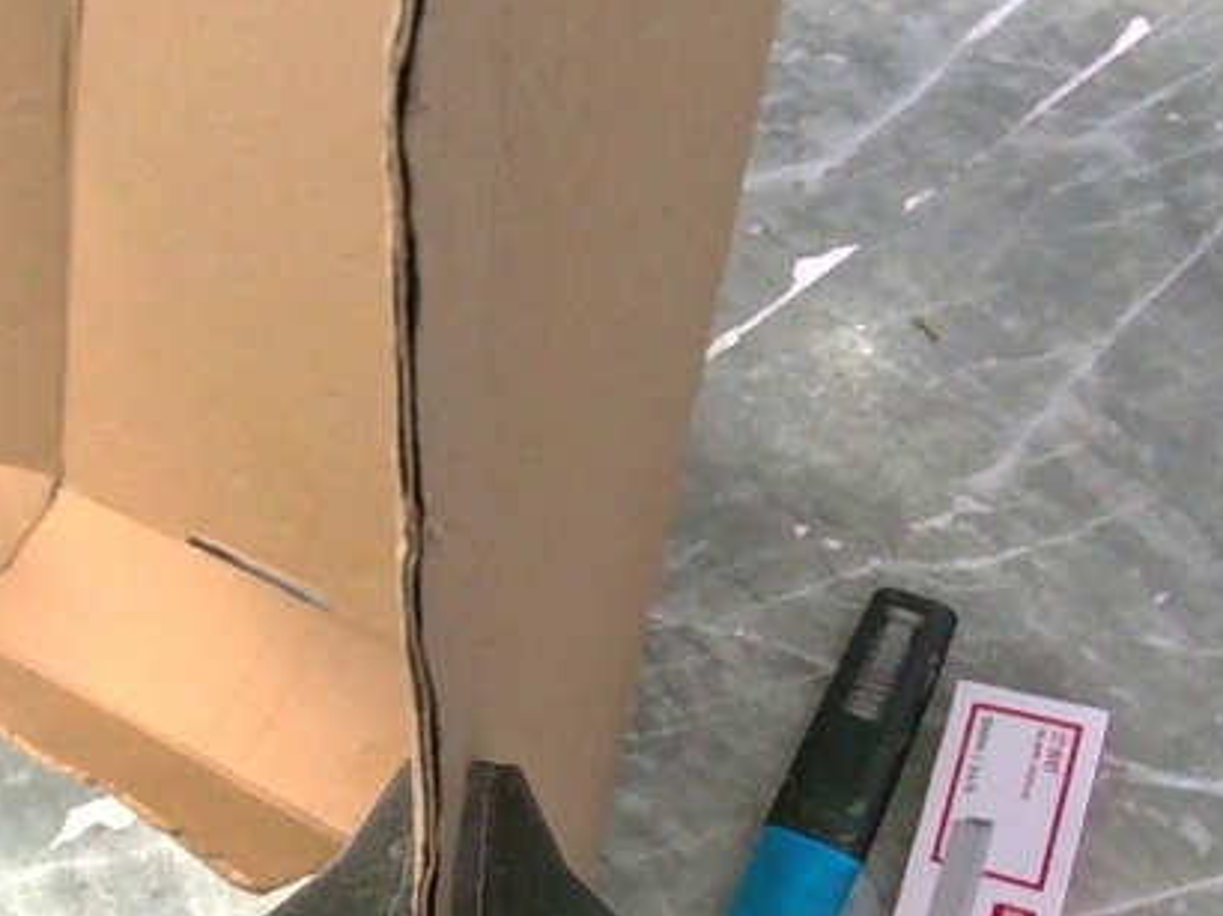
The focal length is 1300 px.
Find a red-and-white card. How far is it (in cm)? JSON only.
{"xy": [1009, 792], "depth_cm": 31.8}
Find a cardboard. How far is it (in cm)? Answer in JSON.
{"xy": [314, 159], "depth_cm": 35.8}
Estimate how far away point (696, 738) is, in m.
0.369
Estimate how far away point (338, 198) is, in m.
0.358
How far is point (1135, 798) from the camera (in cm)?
32.2
